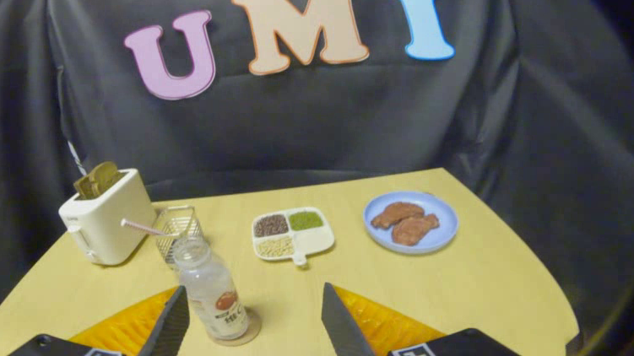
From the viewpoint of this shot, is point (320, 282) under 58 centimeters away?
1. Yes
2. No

1.

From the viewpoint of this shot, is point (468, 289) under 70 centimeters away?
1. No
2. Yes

2.

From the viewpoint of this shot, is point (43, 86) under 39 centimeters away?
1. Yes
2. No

2.

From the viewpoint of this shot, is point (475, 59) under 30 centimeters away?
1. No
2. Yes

1.

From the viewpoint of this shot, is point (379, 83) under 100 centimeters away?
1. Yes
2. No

1.

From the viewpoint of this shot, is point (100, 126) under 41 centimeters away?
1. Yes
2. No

2.

